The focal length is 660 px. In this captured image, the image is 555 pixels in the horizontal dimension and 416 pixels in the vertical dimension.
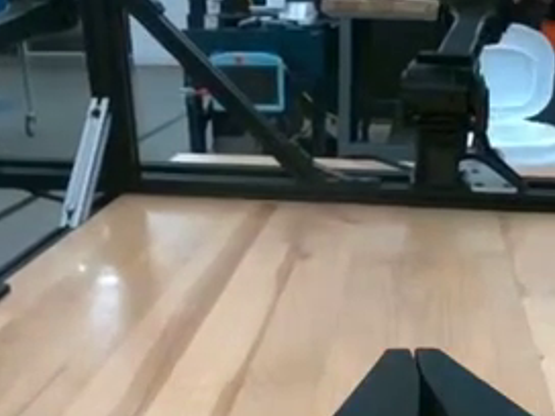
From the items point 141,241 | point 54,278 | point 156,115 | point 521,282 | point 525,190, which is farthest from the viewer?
point 156,115

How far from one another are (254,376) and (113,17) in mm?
451

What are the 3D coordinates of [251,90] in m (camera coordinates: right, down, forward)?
(-0.091, -0.459, 2.695)

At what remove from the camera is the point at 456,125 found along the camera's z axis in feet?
2.27

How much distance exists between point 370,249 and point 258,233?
0.374 feet

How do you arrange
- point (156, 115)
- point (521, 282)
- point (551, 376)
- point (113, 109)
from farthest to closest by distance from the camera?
point (156, 115) → point (113, 109) → point (521, 282) → point (551, 376)

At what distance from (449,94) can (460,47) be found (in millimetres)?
50

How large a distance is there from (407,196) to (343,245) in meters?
0.13

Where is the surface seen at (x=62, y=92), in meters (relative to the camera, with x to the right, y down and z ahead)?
(-1.553, -0.831, 5.109)

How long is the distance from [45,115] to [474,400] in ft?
16.07

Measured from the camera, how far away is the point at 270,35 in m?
2.65

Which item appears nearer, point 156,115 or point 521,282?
point 521,282

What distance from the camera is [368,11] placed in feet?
8.26

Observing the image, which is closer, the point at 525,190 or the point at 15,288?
the point at 15,288

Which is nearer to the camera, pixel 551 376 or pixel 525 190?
pixel 551 376

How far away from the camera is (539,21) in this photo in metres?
0.54

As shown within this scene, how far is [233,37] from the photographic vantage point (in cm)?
267.4

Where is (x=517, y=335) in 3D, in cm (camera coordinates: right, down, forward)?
(16.9, 9.0, 44.8)

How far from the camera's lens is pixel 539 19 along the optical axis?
543 millimetres

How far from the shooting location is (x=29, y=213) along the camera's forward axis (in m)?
3.33

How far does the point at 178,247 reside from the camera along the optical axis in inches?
24.42

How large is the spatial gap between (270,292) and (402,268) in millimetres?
122

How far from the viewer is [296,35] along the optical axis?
2.64 m
